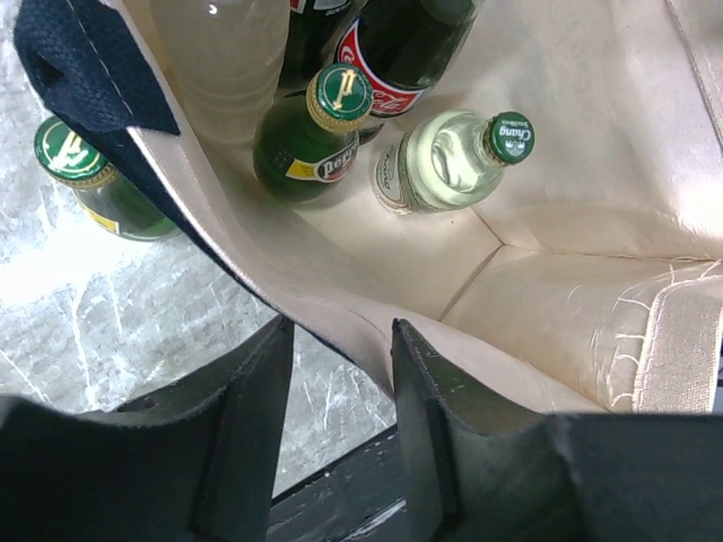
(1) What distance along the pointing axis separates the jaws from the green-capped bottle at pixel [106, 194]?
Solution: About 6.7 cm.
(2) Ignoring left-right and up-down, how far ahead of the fingers along the gripper's axis is the canvas bag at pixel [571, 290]?
Solution: About 7.5 cm.
(3) what's the side-to-side gap from the fingers to the beverage at pixel [402, 42]
Solution: 2.4 cm right.
(4) To get my fingers lined up with the canvas bag, which way and how far do I move sideways?
Solution: 12.7 cm right.
(5) Determine if the green-capped bottle at pixel [106, 194] is positioned left of the end effector.
Solution: Yes.
(6) How deep is the beverage at pixel [402, 42] relative to the fingertips, in the gripper's pointing direction?
Solution: About 13.7 cm.
